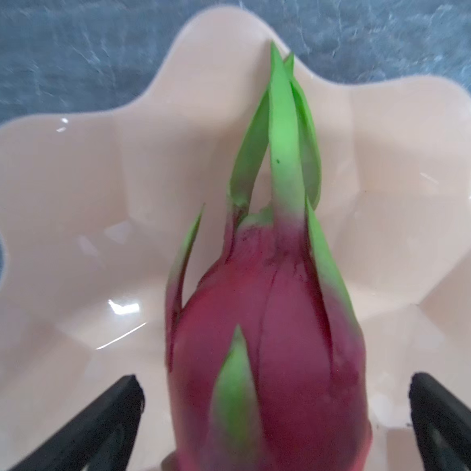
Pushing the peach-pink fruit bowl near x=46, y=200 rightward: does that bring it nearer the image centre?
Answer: yes
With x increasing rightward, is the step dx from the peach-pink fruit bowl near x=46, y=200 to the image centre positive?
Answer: yes
